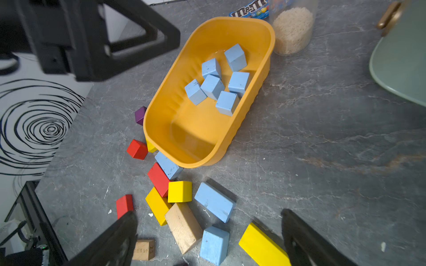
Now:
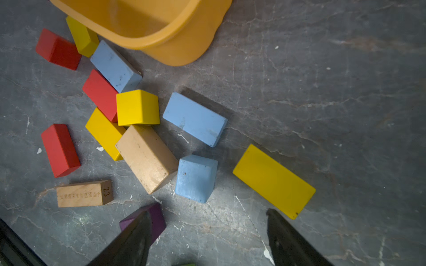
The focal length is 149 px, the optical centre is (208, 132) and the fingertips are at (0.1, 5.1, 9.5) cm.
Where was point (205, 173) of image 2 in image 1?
[219, 243]
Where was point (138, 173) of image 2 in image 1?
[177, 237]
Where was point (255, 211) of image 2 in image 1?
out of view
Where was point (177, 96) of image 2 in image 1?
[204, 185]
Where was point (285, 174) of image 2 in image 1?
[276, 250]
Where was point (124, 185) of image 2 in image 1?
[163, 245]
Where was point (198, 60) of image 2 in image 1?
[217, 162]
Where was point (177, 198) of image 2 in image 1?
[200, 260]
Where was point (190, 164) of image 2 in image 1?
[210, 234]
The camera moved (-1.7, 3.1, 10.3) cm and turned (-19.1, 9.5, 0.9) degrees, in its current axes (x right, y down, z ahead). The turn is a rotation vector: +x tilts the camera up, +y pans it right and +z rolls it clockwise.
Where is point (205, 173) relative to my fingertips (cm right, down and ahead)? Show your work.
Match in image 1: (219, 243)
Lens distortion: small
Without the rotation = (219, 243) rotated by (19.1, -9.5, -0.9) degrees = (195, 179)
Parallax in x = 195 - 205 = -10 px
Pixels from centre = 195 - 208 = -13 px
Depth = (focal length * move right - pixels from centre * move ahead) / parallax = (149 * (-1.7) - (-13) * 10.3) / (-10) = (-253.3 - (-133.9)) / (-10) = -119.4 / (-10) = 11.9 cm
Right of the camera ≈ -0.3 cm
Down from the camera ≈ 3.1 cm
Offset = (right, down, depth) - fingertips = (-0.3, 3.1, 11.9) - (0.1, 5.1, 9.5) = (-0.4, -2.0, 2.4) cm
If I closed now, would that point be between the fingertips? no
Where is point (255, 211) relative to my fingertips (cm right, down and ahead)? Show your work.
Match in image 1: out of view, so can't triangulate
Estimated depth ≈ 14.3 cm
Right of the camera ≈ 4.6 cm
Down from the camera ≈ 7.1 cm
Offset = (right, down, depth) - fingertips = (4.6, 7.1, 14.3) - (0.1, 5.1, 9.5) = (4.5, 2.0, 4.8) cm
If I closed now, would that point be between the fingertips? no
